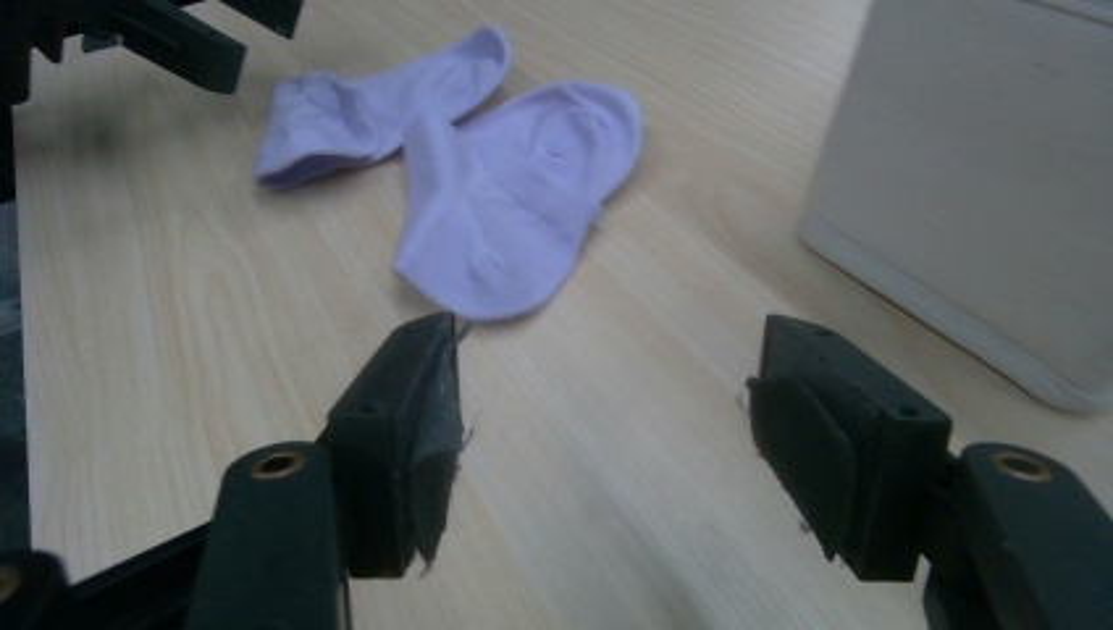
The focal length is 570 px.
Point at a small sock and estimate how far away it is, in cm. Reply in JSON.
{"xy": [337, 119], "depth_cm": 27.4}
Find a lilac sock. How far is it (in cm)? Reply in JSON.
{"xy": [515, 177], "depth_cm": 23.3}
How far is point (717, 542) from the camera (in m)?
0.147
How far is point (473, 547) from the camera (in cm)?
15.0
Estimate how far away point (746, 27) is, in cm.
32.9
